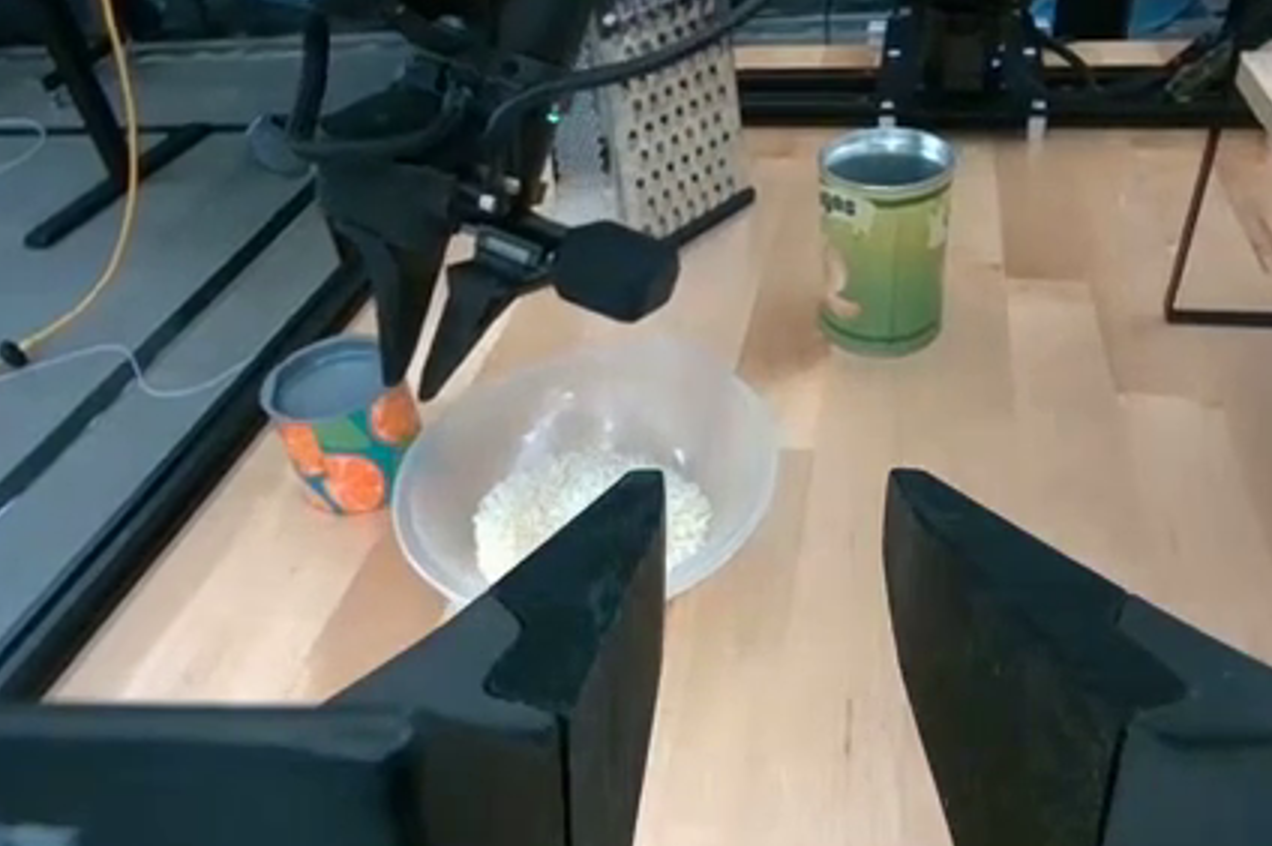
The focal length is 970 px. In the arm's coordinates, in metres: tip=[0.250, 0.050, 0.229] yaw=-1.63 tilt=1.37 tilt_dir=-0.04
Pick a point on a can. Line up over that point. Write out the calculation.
Can: at (886, 241)
Where the gripper would land: below the image
Offset right in the image ≈ 0.077 m
Offset up in the image ≈ 0.344 m
Image right, in the arm's axes = (cos(yaw), sin(yaw)) = (cos(-1.63), sin(-1.63)) = (-0.059, -0.998)
Image up, in the arm's axes = (-sin(yaw), cos(yaw)) = (0.998, -0.059)
Move = offset right × image right + offset up × image up = 0.077 × (-0.059, -0.998) + 0.344 × (0.998, -0.059) = (0.339, -0.097) m
New position = tip + move = (0.250, 0.050) + (0.339, -0.097) = (0.589, -0.047) m
Length of the move = √(0.339² + (-0.097)²) = 0.353 m
Already lined up (within 0.02 m)? 0.353 ≥ 0.02, so no
